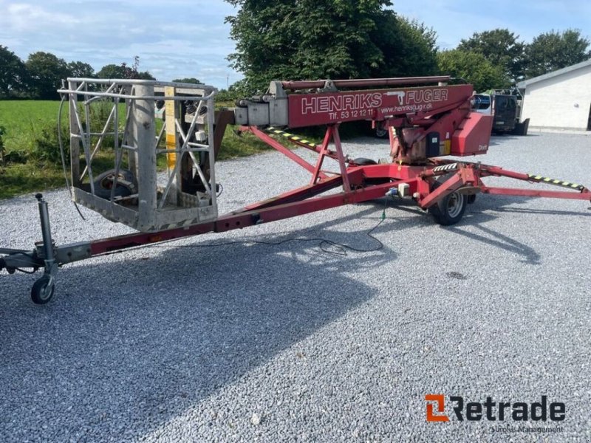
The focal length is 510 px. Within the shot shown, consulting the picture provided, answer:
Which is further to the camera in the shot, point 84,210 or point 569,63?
point 569,63

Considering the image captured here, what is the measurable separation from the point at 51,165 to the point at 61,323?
24.6ft

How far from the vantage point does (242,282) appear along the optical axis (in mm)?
5098

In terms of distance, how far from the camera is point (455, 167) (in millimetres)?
6938

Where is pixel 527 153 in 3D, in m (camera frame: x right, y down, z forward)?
(8.05, -2.37, 17.67)

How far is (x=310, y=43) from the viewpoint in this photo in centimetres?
1927

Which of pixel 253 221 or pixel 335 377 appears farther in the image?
pixel 253 221

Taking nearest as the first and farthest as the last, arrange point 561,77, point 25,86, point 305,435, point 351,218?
point 305,435 → point 351,218 → point 561,77 → point 25,86

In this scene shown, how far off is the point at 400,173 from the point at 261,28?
1485 centimetres

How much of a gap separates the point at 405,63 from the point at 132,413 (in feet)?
67.3

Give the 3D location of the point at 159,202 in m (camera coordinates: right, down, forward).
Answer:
(-1.27, -0.18, 4.77)

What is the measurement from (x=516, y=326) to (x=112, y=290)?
3640 mm

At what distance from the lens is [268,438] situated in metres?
2.93

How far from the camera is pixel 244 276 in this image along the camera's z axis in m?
5.25

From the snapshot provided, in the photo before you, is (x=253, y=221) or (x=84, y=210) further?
(x=84, y=210)

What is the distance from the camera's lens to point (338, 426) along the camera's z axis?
9.99 ft

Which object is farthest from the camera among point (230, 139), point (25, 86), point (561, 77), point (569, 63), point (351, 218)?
point (569, 63)

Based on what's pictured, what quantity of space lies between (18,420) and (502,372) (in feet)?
10.4

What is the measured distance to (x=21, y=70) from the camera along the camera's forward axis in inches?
2242

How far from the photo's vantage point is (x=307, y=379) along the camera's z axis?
3480 millimetres

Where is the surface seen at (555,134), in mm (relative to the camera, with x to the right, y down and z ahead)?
(14253, -4805, 27984)

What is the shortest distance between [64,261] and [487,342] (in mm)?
3588

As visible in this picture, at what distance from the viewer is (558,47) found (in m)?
71.4
